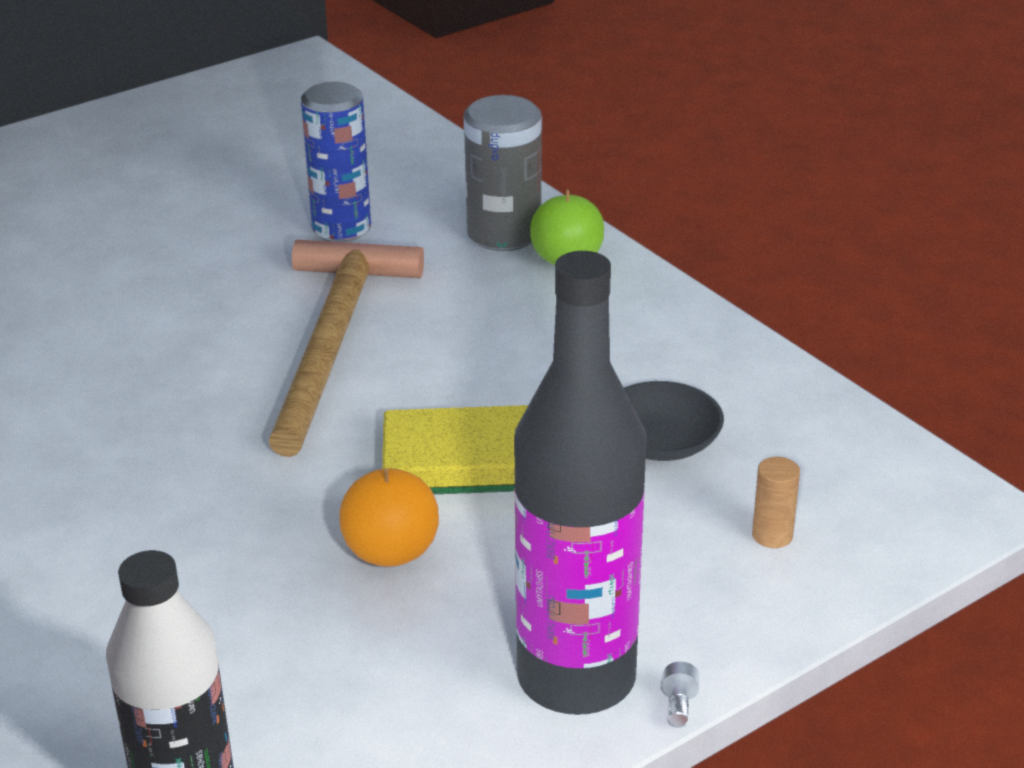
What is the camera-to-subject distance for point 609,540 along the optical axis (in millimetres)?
1001

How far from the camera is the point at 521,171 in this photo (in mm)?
1487

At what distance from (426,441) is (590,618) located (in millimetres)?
276

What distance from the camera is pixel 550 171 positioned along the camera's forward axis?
3332 mm

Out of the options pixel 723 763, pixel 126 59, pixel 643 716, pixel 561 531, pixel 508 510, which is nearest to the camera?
pixel 561 531

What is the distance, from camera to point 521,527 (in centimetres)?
101.8

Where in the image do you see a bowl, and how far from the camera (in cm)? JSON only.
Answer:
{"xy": [675, 418], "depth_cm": 132.0}

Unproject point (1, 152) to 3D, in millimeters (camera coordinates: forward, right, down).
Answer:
(1694, -495, -225)

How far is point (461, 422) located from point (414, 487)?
126 millimetres

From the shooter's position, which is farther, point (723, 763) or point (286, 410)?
point (723, 763)

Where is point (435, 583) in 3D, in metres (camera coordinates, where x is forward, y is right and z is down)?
(1.177, -0.052, 0.134)

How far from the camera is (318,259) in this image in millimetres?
1489

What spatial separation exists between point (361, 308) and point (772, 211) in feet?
6.10

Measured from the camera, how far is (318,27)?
1.91 meters

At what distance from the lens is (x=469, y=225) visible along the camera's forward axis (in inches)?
60.45

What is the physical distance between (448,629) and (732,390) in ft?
1.12

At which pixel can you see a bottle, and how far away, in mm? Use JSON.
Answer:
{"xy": [579, 510], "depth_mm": 983}

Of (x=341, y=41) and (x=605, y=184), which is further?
(x=341, y=41)

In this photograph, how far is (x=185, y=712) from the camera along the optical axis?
0.94m
